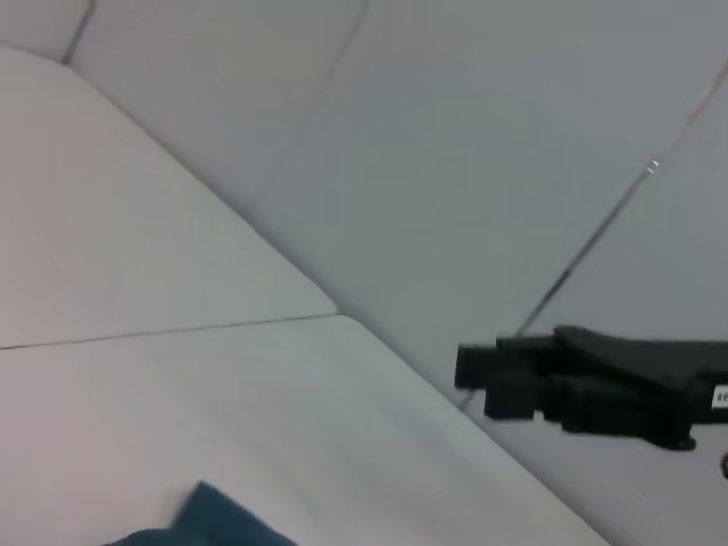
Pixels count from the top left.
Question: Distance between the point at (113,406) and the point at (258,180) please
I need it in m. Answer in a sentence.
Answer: In the real scene, the point at (113,406) and the point at (258,180) are separated by 0.529 meters, point to point.

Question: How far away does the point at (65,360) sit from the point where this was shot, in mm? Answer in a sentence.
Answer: The point at (65,360) has a depth from the camera of 459 millimeters.

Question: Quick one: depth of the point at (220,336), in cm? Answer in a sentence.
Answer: The distance between the lens and the point at (220,336) is 61.3 centimeters.

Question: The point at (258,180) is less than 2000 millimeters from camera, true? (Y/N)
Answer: Y

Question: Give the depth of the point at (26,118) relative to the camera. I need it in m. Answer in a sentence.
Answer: The depth of the point at (26,118) is 0.785 meters.

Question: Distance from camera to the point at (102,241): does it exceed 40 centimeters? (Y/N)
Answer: Y

